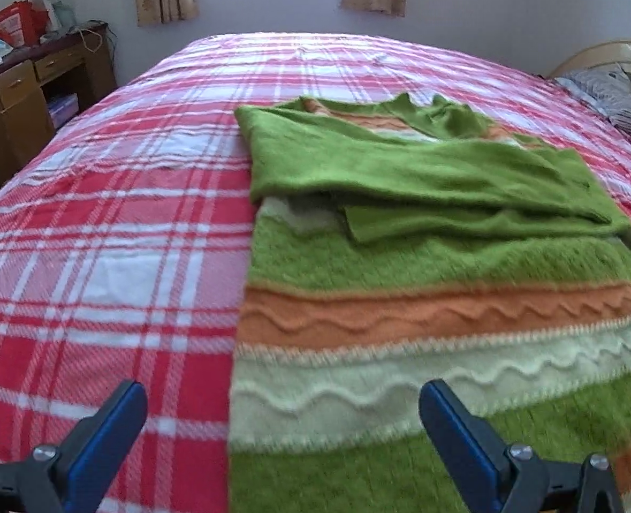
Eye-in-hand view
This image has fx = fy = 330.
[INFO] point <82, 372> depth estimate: 12 cm
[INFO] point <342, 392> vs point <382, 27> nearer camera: Point <342, 392>
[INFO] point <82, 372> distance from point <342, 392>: 12 cm
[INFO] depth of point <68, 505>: 4 cm
